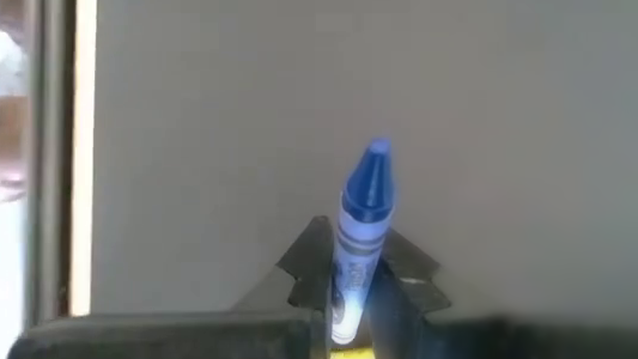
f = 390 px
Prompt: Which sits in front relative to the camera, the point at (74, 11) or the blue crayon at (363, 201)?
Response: the blue crayon at (363, 201)

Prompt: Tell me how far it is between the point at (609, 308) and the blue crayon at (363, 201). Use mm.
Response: approximately 208 mm

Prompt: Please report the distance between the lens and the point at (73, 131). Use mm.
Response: approximately 219 mm

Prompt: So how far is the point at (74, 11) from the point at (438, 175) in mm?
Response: approximately 227 mm

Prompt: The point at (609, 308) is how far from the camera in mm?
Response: approximately 209 mm

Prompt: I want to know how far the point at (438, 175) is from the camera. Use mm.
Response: approximately 213 mm

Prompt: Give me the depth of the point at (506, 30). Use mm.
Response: approximately 212 mm

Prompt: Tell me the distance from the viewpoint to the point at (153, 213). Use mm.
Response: approximately 218 mm

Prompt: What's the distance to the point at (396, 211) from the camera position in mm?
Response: approximately 213 mm

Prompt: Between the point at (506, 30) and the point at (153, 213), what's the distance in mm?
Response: approximately 220 mm

